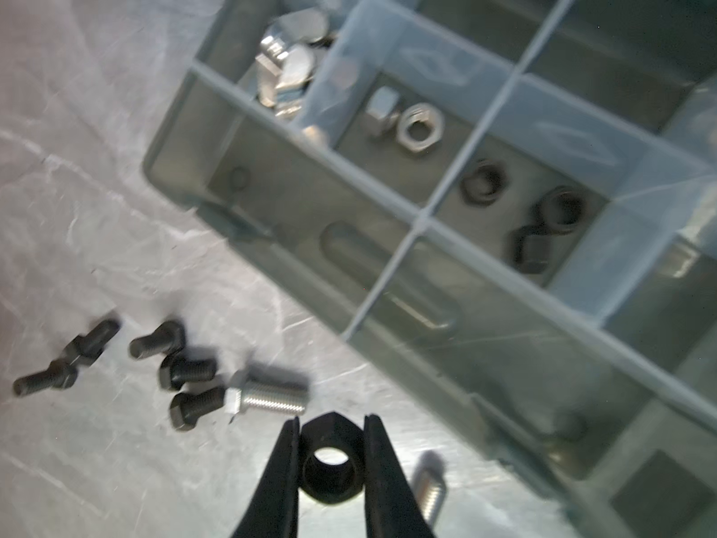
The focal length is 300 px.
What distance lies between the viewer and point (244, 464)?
0.686 feet

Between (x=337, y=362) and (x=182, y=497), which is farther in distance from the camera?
(x=182, y=497)

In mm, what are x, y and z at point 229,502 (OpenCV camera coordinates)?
(-93, 155, 211)

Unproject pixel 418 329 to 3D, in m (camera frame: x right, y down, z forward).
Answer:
(0.034, 0.033, 0.183)

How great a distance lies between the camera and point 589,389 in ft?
0.550

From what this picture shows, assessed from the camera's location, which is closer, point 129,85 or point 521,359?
point 521,359

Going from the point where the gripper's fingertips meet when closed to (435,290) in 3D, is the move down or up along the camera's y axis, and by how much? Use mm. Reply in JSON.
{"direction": "up", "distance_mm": 37}

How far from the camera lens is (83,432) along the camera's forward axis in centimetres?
23.3

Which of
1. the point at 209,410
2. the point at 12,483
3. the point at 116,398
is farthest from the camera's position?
the point at 12,483

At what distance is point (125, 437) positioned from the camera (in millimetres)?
225

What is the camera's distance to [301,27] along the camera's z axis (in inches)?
6.42

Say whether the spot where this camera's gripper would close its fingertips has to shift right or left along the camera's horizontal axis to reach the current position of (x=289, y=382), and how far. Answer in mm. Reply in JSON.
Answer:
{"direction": "left", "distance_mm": 38}

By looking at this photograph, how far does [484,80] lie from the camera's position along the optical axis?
13.5cm

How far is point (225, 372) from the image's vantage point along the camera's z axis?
0.210 meters

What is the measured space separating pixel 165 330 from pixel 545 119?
251mm

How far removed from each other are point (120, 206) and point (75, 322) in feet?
0.330

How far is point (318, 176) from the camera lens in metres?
0.190

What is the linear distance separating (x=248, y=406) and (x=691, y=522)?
0.666ft

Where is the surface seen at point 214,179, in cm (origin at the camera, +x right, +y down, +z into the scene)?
(-10.3, -6.0, 20.5)

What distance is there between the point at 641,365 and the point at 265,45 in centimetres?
21.6

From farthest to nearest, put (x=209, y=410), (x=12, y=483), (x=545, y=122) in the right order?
(x=12, y=483), (x=209, y=410), (x=545, y=122)

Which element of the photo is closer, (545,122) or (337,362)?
(545,122)

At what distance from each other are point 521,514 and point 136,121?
0.354 metres

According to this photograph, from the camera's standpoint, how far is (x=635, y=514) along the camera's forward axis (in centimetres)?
14.2

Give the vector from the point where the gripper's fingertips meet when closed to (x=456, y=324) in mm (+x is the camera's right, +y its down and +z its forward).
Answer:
(64, -19, 84)

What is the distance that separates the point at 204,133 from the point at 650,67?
245 millimetres

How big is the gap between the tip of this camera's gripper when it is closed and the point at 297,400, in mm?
104
